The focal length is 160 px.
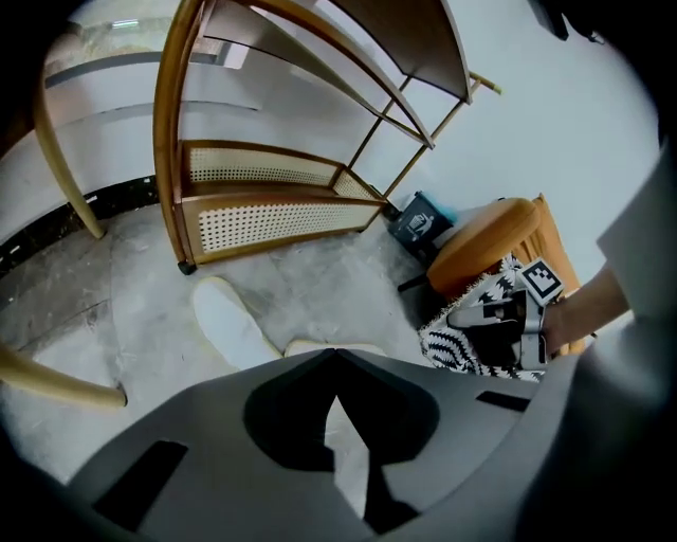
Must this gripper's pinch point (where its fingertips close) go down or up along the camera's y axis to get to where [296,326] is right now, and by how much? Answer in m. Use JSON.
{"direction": "down", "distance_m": 0.075}

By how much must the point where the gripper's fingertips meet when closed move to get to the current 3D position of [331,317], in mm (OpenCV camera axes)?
(-20, 68, 305)

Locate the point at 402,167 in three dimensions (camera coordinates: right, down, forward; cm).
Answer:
(42.3, -66.3, 87.2)

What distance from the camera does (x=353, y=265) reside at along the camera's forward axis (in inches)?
22.96

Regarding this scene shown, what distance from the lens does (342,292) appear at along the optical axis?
0.480 m

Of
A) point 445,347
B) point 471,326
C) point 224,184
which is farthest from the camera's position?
point 445,347

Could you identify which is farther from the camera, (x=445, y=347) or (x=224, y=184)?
(x=445, y=347)

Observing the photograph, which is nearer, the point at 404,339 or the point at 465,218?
the point at 404,339

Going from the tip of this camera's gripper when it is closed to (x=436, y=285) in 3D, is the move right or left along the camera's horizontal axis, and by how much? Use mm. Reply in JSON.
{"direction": "right", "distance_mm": 318}

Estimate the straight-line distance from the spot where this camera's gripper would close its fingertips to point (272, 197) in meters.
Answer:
0.284

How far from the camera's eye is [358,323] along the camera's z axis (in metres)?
0.445

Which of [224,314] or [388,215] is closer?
[224,314]

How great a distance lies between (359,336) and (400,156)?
3.475 ft

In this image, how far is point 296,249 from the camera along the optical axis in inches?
19.19

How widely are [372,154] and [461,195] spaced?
0.618m

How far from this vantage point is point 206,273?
310 millimetres

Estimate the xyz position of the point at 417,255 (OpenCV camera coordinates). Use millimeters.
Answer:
(531, -105, 977)

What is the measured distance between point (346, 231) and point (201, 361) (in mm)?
570

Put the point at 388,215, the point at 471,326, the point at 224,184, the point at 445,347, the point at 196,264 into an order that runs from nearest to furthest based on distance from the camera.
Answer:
the point at 471,326
the point at 196,264
the point at 224,184
the point at 445,347
the point at 388,215

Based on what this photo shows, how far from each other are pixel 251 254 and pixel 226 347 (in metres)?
0.235

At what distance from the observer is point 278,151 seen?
1.470ft

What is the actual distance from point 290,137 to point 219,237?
1.457ft

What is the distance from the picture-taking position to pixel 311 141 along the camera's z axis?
508 mm

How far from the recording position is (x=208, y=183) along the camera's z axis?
1.254ft

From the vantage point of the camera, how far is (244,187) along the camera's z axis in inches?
17.94

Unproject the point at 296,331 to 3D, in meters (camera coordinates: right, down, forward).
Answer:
(-0.090, 0.138, 0.348)

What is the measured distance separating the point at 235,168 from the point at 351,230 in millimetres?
464
